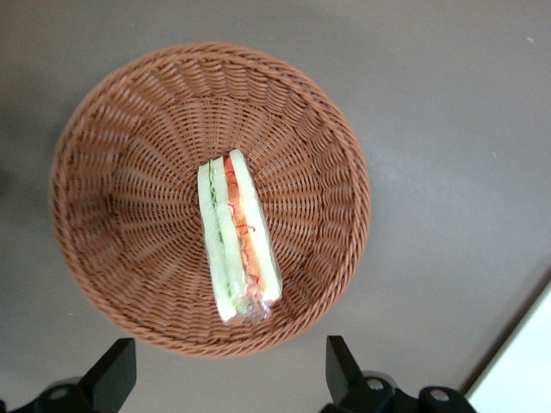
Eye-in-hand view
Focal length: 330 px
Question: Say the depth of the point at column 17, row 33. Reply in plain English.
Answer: Somewhere near 12.7 inches.

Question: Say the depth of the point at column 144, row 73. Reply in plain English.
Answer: Somewhere near 11.2 inches.

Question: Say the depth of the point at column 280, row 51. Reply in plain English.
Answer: Somewhere near 13.2 inches.

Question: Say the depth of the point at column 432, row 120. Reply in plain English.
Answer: Somewhere near 13.9 inches.

